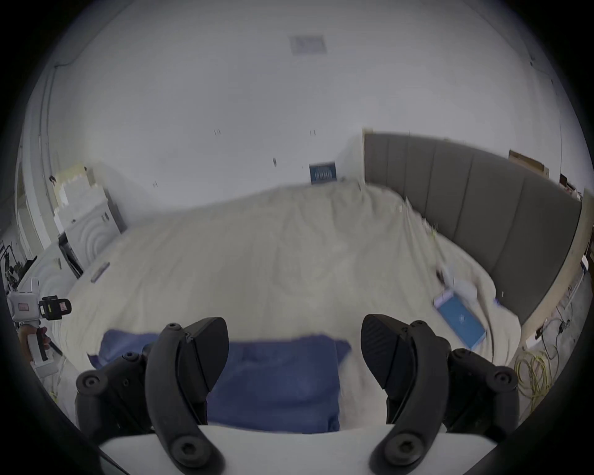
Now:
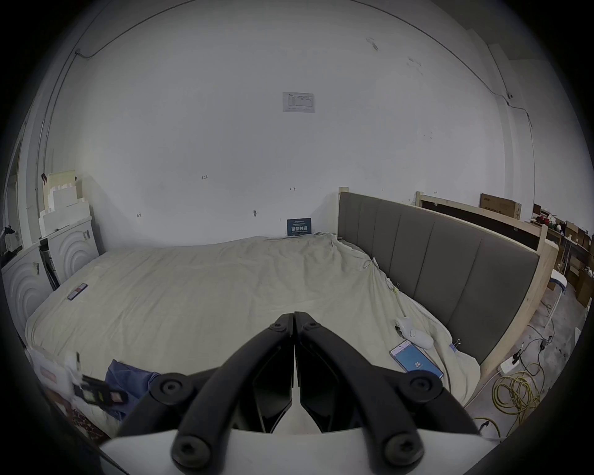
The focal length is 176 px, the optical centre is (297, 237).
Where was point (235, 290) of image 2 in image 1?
[259, 238]
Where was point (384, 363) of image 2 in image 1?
[428, 316]
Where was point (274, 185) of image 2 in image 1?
[292, 131]
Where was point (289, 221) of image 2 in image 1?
[311, 167]
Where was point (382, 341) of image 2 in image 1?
[424, 290]
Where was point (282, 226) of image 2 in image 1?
[305, 172]
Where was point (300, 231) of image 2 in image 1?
[325, 177]
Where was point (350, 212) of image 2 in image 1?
[377, 154]
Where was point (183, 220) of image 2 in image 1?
[200, 180]
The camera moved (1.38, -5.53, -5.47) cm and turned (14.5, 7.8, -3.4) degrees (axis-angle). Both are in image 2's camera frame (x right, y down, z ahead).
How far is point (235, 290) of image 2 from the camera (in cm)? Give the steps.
Match in image 1: (259, 238)
Lens distortion: small
Without the rotation = (259, 238) rotated by (-14.5, -7.8, 3.4) degrees = (230, 281)
Parallax in y = 281 - 290 = -9 px, too small to triangulate
Depth by eye ≈ 62.2 cm
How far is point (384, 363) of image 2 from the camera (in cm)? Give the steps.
Match in image 1: (428, 316)
Lens distortion: too large to triangulate
Depth by eye ≈ 31.5 cm
